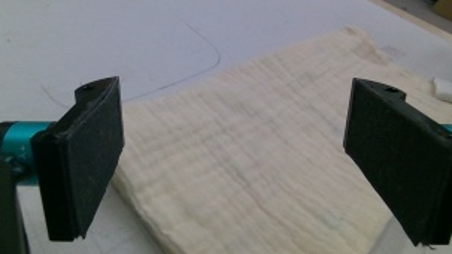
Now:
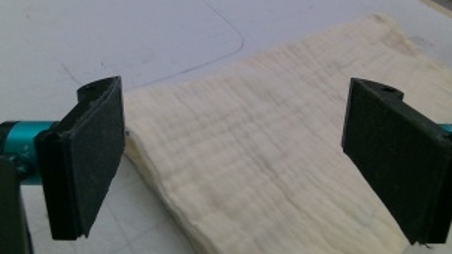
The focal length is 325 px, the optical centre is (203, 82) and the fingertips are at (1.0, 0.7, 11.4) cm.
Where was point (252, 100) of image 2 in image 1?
[226, 113]
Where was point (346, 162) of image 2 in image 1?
[318, 168]
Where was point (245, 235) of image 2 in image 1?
[216, 242]
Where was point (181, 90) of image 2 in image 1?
[155, 105]
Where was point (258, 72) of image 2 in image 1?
[232, 86]
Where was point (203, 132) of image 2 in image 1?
[177, 145]
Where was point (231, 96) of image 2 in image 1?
[205, 109]
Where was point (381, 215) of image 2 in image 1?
[349, 218]
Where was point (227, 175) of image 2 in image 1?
[200, 185]
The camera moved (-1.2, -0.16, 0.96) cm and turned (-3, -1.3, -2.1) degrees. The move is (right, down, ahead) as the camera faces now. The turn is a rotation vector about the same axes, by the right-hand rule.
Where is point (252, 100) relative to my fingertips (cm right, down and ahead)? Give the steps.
Match in image 1: (226, 113)
Lens distortion: small
Without the rotation = (226, 113) rotated by (3, 1.3, 2.1) degrees = (232, 97)
Shift in x = 232 - 252 = -20 px
Pixels from centre = 232 - 203 = 29 px
Depth = (focal length × move right - pixels from centre × move ahead) / shift = (325 × (-1.2) - 29 × 0.96) / (-20) = (-390 - 27.84) / (-20) = -417.84 / (-20) = 20.9 cm
Right of the camera = (x - centre x) × depth / focal length = (252 - 203) × 20.9 / 325 = 3.2 cm
Down from the camera = (y - centre y) × depth / focal length = (100 - 82) × 20.9 / 325 = 1.2 cm
From the fingertips = (right, down, depth) - fingertips = (3.2, 1.2, 20.9) - (1.0, 0.7, 11.4) = (2.2, 0.5, 9.5) cm
If I closed now, would that point be between the fingertips? no
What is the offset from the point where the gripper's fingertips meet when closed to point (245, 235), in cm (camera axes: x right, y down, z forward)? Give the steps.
Match in image 1: (216, 242)
Lens distortion: small
Without the rotation = (216, 242) rotated by (3, 1.3, 2.1) degrees = (218, 222)
Shift in x = 218 - 245 = -27 px
Pixels from centre = 218 - 203 = 15 px
Depth = (focal length × move right - pixels from centre × move ahead) / shift = (325 × (-1.2) - 15 × 0.96) / (-27) = (-390 - 14.4) / (-27) = -404.4 / (-27) = 15.0 cm
Right of the camera = (x - centre x) × depth / focal length = (245 - 203) × 15.0 / 325 = 1.9 cm
Down from the camera = (y - centre y) × depth / focal length = (235 - 82) × 15.0 / 325 = 7.1 cm
From the fingertips = (right, down, depth) - fingertips = (1.9, 7.1, 15.0) - (1.0, 0.7, 11.4) = (0.9, 6.4, 3.6) cm
If I closed now, would that point be between the fingertips? no
